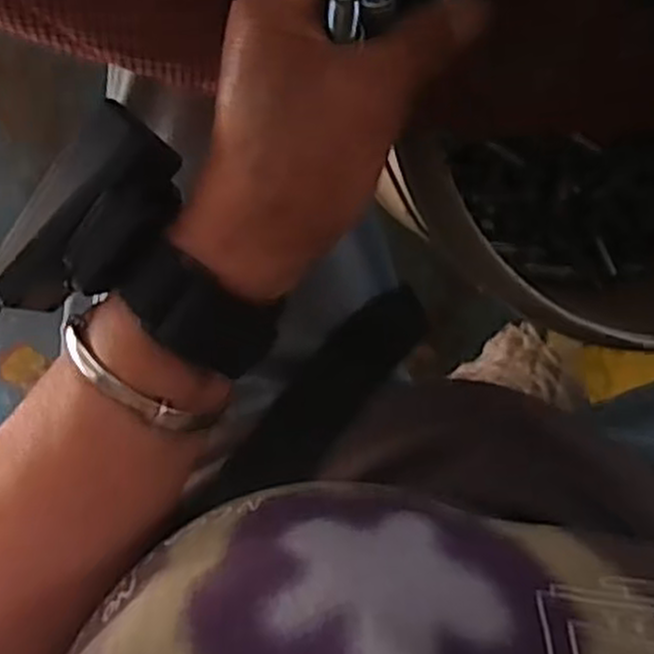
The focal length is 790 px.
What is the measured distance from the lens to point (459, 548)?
0.777 feet

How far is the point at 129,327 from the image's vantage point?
0.794 feet

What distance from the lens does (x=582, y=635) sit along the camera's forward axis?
8.79 inches

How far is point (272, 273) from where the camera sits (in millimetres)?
241

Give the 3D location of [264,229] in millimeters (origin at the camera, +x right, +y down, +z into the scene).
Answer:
(-19, -31, 233)

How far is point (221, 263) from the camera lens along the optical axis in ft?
0.777

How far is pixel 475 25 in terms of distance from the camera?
0.789ft

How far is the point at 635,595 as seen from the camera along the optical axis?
9.32 inches

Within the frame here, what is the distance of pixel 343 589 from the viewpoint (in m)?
0.214

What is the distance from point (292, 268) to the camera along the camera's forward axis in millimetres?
242
